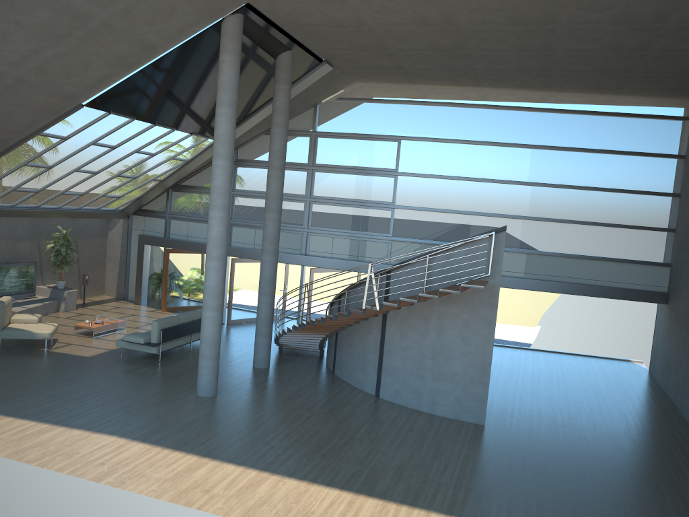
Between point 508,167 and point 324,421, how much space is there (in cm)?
883

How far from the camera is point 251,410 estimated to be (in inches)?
415

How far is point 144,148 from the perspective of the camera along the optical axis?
48.7 ft

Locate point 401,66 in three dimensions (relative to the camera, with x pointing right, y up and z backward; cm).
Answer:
(134, 452, -1408)

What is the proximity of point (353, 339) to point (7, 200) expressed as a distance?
928 cm

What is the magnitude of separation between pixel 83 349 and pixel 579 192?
41.9 feet

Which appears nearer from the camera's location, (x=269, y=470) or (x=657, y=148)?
(x=269, y=470)

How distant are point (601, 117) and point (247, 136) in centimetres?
957

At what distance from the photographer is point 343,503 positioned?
753cm

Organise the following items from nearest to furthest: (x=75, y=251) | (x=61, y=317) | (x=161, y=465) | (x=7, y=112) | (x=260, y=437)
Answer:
(x=161, y=465)
(x=260, y=437)
(x=7, y=112)
(x=61, y=317)
(x=75, y=251)

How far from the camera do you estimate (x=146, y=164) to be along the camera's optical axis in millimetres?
15986

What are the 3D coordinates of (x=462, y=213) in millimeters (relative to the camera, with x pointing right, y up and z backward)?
(3152, 1212, -15927)

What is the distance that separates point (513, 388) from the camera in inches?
528

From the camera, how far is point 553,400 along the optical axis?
1279 centimetres

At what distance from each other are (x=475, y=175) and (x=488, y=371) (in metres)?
6.71

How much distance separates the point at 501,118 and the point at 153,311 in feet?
38.6

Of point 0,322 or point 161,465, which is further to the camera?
point 0,322

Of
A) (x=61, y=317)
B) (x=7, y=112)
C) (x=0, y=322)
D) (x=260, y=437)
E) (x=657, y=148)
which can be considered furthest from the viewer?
(x=61, y=317)

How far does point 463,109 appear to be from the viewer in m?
15.8

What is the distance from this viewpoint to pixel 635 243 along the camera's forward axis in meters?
15.5

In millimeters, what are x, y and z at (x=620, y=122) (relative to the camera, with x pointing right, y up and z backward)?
(7056, 3489, -15280)

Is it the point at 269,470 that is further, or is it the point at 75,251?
the point at 75,251

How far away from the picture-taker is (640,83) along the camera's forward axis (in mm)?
13693
